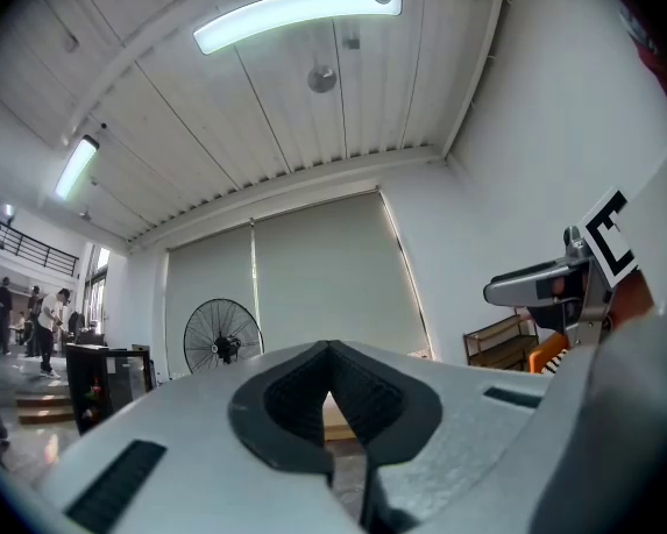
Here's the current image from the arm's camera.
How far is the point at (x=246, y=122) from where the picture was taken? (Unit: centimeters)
about 124.0 centimeters
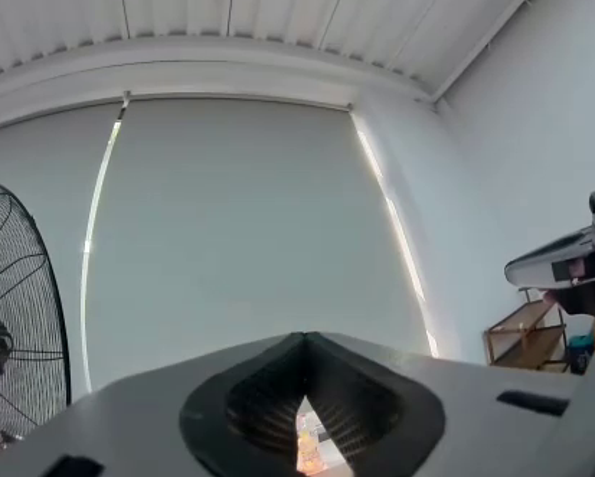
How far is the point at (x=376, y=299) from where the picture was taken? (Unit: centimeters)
about 113.9 centimeters
